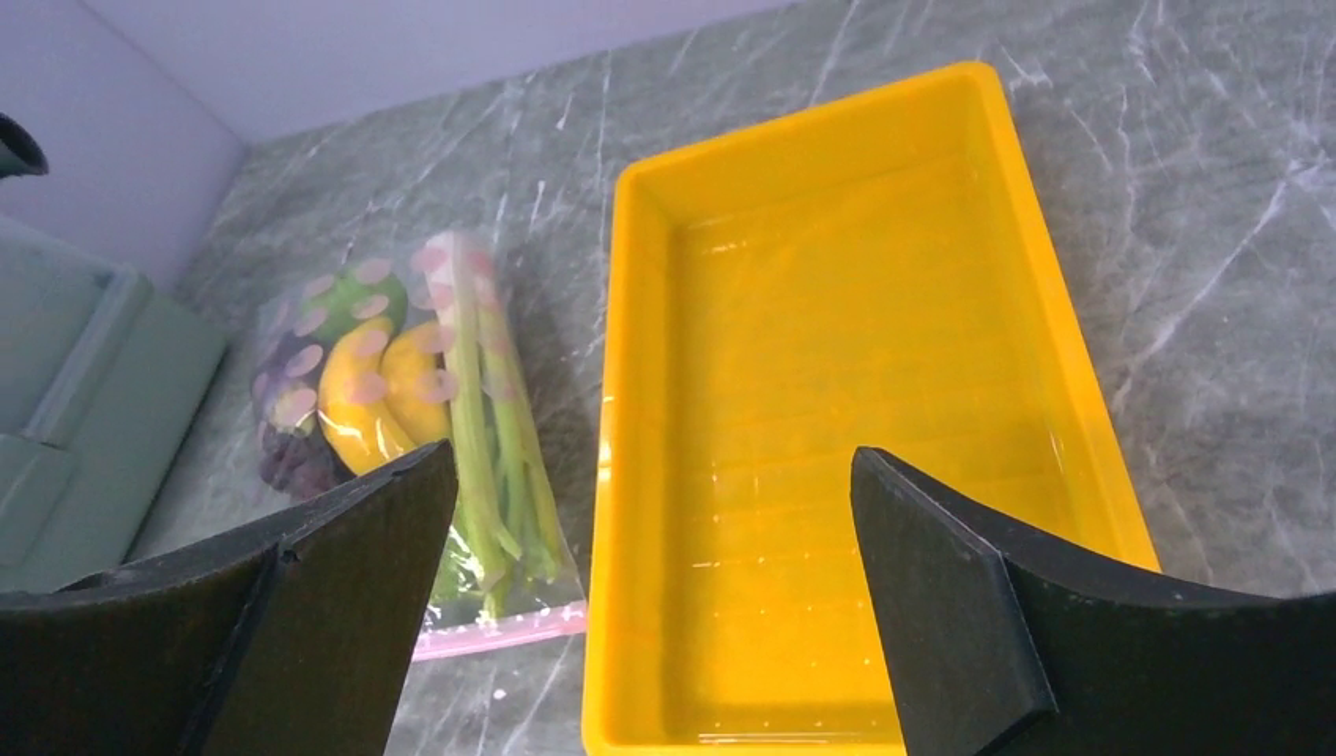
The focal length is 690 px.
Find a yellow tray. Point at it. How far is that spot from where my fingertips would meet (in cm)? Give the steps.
Where the fingertips would meet: pixel (653, 461), depth ~ 14.9 cm
Yellow tray: pixel (842, 315), depth ~ 42.9 cm
Forward = object depth - fingertip depth = 42.9 - 14.9 = 28.0 cm
Right of the fingertips ~ 10.7 cm
Down from the fingertips ~ -5.6 cm
Straight-line distance = sqrt(forward**2 + right**2 + down**2) = sqrt(28.0**2 + 10.7**2 + (-5.6)**2) = 30.5 cm
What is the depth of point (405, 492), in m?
0.122
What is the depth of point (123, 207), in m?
0.773
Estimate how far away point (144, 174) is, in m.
0.793
